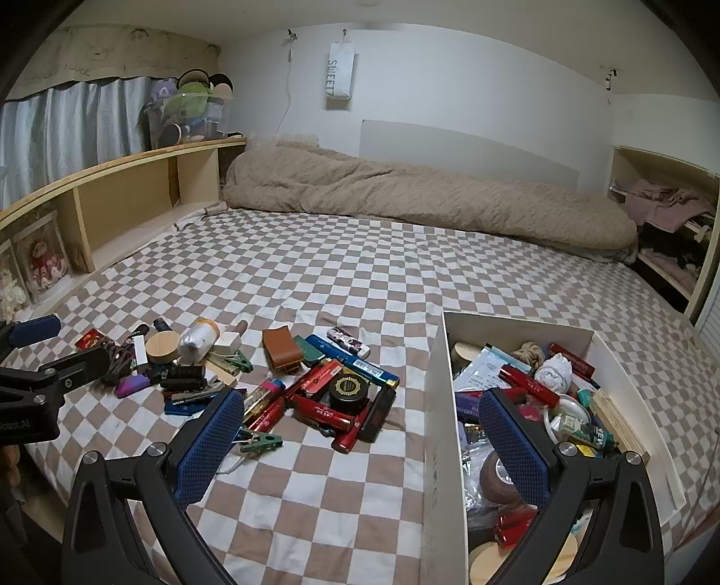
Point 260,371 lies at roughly 0.379 metres from the camera.
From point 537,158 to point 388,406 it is 1.387 metres.
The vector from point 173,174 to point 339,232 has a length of 0.893 metres.
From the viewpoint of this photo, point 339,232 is 0.891 metres away.
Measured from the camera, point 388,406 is 0.333 metres away.
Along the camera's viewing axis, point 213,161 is 0.943 metres out.
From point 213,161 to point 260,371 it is 1.044 metres.
